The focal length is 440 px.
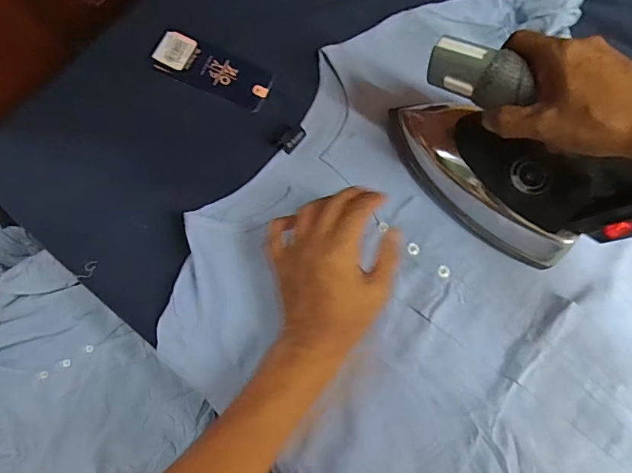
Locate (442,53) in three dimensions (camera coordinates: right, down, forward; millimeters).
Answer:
(88, -128, 308)

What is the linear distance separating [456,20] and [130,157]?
0.348m

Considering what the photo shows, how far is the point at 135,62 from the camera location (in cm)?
44.4

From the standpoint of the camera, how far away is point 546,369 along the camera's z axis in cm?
36.7

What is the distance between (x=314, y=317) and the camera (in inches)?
12.22

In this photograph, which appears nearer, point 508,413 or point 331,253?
point 331,253

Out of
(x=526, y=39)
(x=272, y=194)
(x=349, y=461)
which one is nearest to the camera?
(x=526, y=39)

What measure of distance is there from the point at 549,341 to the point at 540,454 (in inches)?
3.48

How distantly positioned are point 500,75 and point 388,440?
285mm

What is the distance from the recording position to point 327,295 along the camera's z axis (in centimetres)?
30.5

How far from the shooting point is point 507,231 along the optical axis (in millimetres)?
387

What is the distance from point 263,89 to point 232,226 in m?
0.147

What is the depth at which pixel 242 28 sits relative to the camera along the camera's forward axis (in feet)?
1.483

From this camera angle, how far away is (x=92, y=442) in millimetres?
587

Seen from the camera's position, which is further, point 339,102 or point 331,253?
point 339,102

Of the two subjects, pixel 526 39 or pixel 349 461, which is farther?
pixel 349 461

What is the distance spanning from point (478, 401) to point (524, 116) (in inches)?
8.86

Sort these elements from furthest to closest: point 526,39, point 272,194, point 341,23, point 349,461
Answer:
1. point 341,23
2. point 272,194
3. point 349,461
4. point 526,39

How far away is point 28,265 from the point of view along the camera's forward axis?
2.145 ft

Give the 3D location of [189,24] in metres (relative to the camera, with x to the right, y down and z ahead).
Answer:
(-0.129, -0.216, 0.451)

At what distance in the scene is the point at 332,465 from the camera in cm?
35.0

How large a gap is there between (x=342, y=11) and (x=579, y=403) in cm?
43.3

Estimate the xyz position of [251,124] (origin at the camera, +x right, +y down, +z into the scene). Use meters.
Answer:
(-0.062, -0.108, 0.426)
